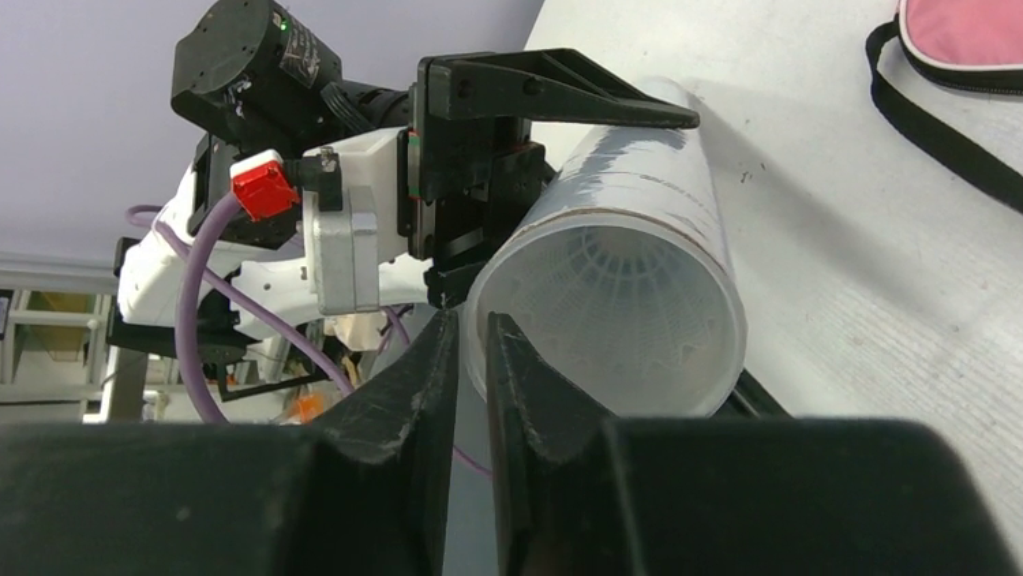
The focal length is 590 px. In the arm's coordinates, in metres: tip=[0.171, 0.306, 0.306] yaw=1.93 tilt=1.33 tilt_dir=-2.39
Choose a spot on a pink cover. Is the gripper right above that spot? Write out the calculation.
Pink cover: pixel (982, 3)
Where the gripper would land: (966, 357)
Offset right in the image ≈ 0.043 m
Offset up in the image ≈ 0.180 m
Image right, in the arm's axes = (cos(yaw), sin(yaw)) = (cos(1.93), sin(1.93)) = (-0.352, 0.936)
Image up, in the arm's axes = (-sin(yaw), cos(yaw)) = (-0.936, -0.352)
Move = offset right × image right + offset up × image up = 0.043 × (-0.352, 0.936) + 0.180 × (-0.936, -0.352) = (-0.184, -0.023) m
Goal = tip + move = (0.171, 0.306) + (-0.184, -0.023) = (-0.013, 0.283) m
Distance to move = √((-0.184)² + (-0.023)²) = 0.185 m
Lined up (within 0.02 m)? 0.185 ≥ 0.02, so no
